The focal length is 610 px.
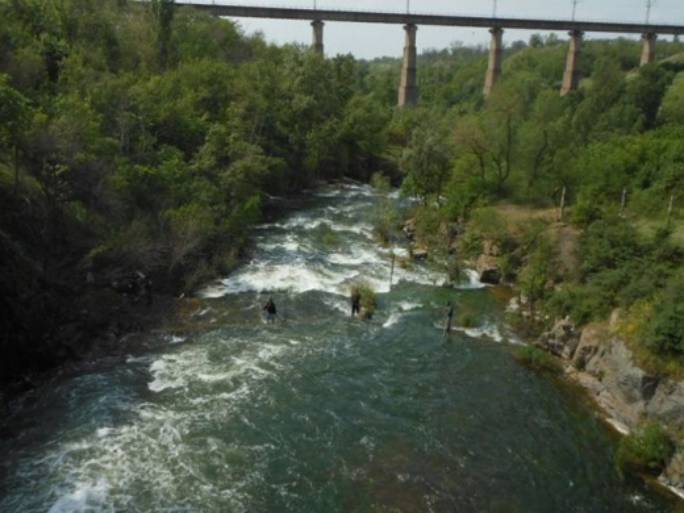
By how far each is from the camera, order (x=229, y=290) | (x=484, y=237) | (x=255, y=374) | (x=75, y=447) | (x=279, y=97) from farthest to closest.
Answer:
(x=279, y=97)
(x=484, y=237)
(x=229, y=290)
(x=255, y=374)
(x=75, y=447)

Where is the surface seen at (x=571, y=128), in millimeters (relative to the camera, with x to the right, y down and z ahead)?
(15565, -8736, 42794)

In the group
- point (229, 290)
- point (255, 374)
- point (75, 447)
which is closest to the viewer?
point (75, 447)

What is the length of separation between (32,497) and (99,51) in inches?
1554

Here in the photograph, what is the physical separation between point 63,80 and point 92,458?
2851 centimetres

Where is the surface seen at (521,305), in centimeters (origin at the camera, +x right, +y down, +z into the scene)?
(821, 227, 2874)

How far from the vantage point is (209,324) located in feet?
83.7

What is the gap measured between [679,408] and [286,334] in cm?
1374

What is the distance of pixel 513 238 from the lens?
34.4 meters

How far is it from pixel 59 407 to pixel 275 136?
3788 cm

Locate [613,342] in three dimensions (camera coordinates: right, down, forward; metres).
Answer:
(9.57, 3.05, 22.31)

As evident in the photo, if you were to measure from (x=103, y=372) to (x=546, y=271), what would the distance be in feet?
65.3

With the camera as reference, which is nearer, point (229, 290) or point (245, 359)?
point (245, 359)

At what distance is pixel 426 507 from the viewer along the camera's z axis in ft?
50.2

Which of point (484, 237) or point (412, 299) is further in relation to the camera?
point (484, 237)

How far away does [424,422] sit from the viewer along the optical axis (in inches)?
756

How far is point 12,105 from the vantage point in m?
22.9

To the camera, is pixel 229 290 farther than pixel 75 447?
Yes

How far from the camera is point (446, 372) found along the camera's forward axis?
22687mm

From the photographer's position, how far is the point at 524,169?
4092cm

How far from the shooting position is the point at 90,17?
162 ft

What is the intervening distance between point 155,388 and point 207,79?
37036 mm

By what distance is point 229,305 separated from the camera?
27707 millimetres
